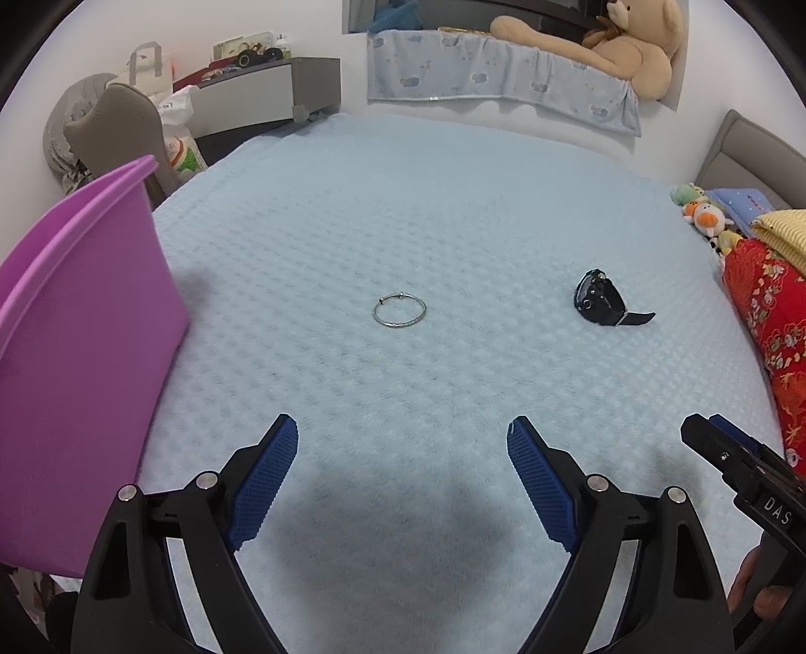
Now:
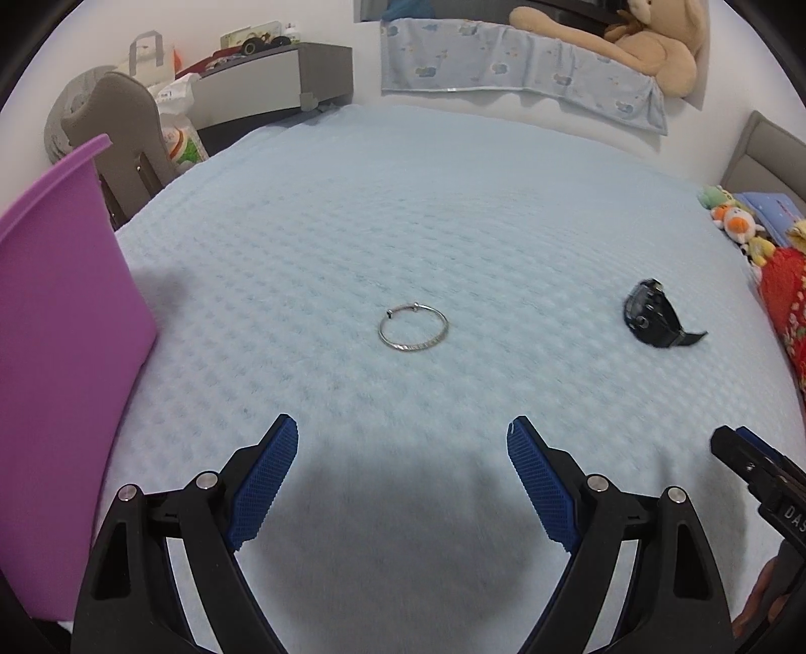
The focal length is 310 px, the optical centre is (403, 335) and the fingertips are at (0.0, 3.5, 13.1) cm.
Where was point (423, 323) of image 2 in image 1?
[407, 308]
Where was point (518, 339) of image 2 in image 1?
[480, 319]
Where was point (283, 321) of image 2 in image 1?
[299, 309]
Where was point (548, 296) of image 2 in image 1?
[507, 286]
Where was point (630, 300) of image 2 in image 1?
[579, 287]
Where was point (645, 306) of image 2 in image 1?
[588, 291]
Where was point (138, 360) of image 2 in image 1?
[170, 355]
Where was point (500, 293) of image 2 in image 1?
[467, 284]
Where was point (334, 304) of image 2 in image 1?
[338, 295]
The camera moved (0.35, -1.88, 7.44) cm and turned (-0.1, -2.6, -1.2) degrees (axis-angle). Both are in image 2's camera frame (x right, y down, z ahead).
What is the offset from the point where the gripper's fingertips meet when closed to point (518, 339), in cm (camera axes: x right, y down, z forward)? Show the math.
Same point in image 1: (480, 319)
Lens distortion: too large to triangulate
Depth ≈ 23.0 cm
Right of the camera ≈ 8.9 cm
Down from the camera ≈ 0.3 cm
From the fingertips = (right, down, depth) - fingertips = (8.9, 0.3, 23.0) - (0.0, 3.5, 13.1) = (8.9, -3.2, 9.9) cm
Would closing now pinch that exact spot? no
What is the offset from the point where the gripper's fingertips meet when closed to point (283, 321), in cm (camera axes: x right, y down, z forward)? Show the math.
Same point in image 1: (299, 309)
Lens distortion: small
Corrected for the turn = (299, 309) rotated by (0.1, 2.6, 1.2) degrees = (315, 307)
Disparity in x = 315 - 283 = 32 px
Pixels from centre = 315 - 403 = -88 px
Depth = (focal length × move right - pixels from centre × move ahead) / disparity = (310 × 0.35 - (-88) × 7.44) / 32 = (108.5 - (-654.72)) / 32 = 763.22 / 32 = 23.9 cm
Right of the camera ≈ -9.8 cm
Down from the camera ≈ -1.2 cm
From the fingertips = (right, down, depth) - fingertips = (-9.8, -1.2, 23.9) - (0.0, 3.5, 13.1) = (-9.8, -4.7, 10.8) cm
Would closing now pinch that exact spot? no
